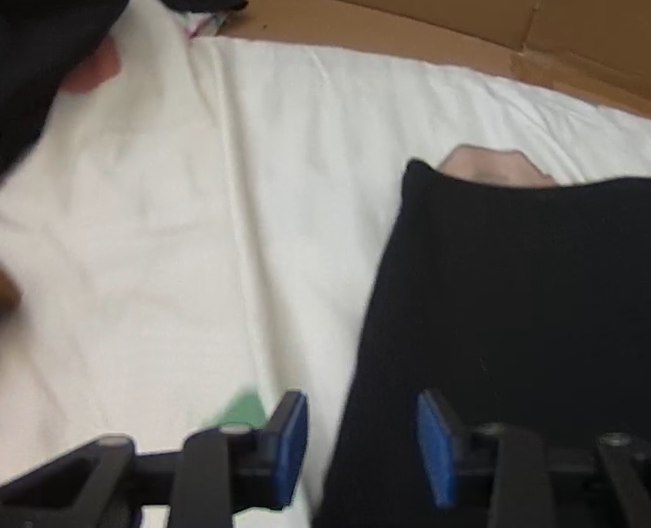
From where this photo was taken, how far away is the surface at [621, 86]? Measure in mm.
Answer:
472 mm.
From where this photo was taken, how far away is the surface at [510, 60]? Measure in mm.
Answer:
475 mm.
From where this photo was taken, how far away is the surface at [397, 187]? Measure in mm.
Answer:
317 mm.
